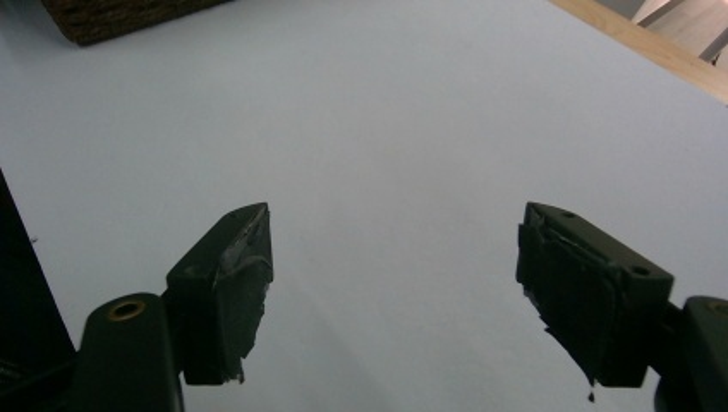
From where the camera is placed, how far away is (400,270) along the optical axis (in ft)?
0.72

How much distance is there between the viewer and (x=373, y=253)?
22.4 centimetres

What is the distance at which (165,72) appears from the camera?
28.9 cm

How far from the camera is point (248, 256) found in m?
0.09

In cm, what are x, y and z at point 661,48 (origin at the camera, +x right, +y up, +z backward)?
(32.9, 17.3, -40.8)

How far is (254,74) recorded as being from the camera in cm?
29.7

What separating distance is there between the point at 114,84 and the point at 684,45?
6.574 feet

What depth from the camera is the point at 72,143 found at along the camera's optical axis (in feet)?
0.81

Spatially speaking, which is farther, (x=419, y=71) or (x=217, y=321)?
(x=419, y=71)

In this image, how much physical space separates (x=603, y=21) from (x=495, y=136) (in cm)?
27.6

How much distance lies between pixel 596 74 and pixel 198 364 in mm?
393

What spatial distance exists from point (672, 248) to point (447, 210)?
15.1cm

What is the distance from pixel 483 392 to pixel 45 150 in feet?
0.99

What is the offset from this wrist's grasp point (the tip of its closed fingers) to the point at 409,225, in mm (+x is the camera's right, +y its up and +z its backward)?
(20, -6, -124)

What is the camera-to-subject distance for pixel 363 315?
0.670 ft

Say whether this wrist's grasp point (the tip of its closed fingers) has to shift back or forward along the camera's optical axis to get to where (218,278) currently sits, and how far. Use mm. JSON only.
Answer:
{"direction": "back", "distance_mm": 42}

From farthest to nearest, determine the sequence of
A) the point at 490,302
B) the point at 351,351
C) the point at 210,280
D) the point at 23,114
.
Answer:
1. the point at 23,114
2. the point at 490,302
3. the point at 351,351
4. the point at 210,280

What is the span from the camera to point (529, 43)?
355mm

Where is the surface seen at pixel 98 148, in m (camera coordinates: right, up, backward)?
(-0.176, 0.038, -0.246)

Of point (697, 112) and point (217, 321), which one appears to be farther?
point (697, 112)

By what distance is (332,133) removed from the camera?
0.27m

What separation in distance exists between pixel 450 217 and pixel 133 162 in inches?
8.29

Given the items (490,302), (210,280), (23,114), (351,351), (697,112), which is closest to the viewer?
(210,280)

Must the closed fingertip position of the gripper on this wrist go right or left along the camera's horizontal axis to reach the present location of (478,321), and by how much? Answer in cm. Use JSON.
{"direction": "right", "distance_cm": 5.5}

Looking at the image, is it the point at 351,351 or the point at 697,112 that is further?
the point at 697,112

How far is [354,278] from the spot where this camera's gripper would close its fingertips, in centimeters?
10.9

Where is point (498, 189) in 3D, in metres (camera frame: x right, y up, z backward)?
(0.094, 0.011, -0.258)
